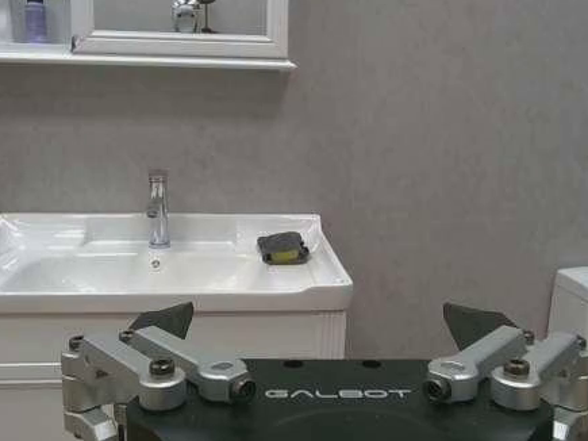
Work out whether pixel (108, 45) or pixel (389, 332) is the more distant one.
pixel (389, 332)
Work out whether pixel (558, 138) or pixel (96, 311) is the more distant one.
pixel (558, 138)
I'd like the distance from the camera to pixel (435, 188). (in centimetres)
124 cm
